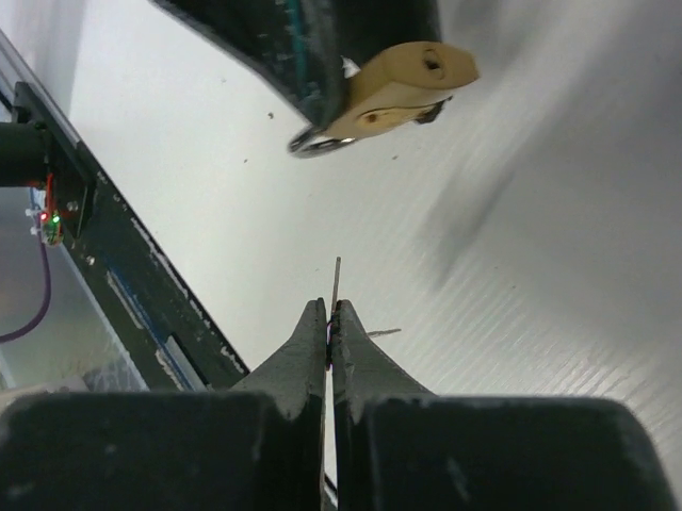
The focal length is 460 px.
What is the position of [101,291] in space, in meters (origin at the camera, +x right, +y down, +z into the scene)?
(-0.223, 0.033, 0.425)

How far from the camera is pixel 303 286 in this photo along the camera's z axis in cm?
25.7

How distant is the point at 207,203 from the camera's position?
12.06 inches

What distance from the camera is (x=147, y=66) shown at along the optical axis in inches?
13.08

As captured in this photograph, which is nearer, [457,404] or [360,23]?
[457,404]

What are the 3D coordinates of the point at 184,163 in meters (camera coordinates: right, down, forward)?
(-0.108, -0.064, 0.318)

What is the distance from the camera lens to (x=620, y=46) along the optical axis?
0.485 feet

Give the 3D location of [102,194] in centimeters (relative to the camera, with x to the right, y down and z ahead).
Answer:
(-21.2, -5.5, 40.6)

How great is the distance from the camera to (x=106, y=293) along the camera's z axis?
0.421 metres

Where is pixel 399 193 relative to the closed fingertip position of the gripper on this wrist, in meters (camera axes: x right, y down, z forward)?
(0.030, -0.045, 0.060)

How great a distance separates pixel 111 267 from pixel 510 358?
0.351 metres

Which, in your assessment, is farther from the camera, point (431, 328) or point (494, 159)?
point (431, 328)

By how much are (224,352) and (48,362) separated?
0.382 metres

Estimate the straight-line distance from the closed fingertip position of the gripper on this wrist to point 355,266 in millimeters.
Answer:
83

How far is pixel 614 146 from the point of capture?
153 mm

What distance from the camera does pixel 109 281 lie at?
1.341 feet

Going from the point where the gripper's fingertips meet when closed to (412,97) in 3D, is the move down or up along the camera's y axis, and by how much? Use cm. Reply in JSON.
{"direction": "up", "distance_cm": 5.6}

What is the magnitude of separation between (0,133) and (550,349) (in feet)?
1.579

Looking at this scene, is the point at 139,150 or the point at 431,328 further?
the point at 139,150

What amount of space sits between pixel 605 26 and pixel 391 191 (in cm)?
9.9

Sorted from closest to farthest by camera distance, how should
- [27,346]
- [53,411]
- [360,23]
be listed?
[53,411] → [360,23] → [27,346]

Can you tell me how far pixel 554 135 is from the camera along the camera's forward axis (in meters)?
0.164

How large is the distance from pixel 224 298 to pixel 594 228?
0.740ft

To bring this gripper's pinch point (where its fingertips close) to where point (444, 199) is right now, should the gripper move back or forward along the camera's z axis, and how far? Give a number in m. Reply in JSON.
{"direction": "forward", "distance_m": 0.045}

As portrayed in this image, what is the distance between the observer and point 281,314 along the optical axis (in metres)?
0.271

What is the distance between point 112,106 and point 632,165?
37.4 cm

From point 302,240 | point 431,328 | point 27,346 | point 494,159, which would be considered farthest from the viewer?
point 27,346
